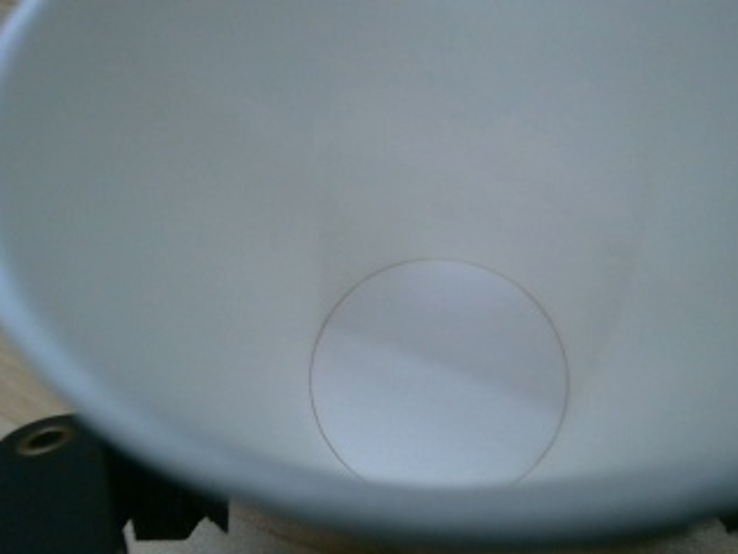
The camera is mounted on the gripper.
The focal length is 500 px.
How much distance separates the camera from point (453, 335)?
Approx. 11.0 centimetres
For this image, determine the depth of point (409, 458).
Approx. 9.7 centimetres
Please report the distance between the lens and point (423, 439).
Approx. 10.0 centimetres
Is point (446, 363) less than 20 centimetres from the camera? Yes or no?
Yes
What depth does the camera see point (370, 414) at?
Approx. 10.1 centimetres
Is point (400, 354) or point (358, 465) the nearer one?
Point (358, 465)
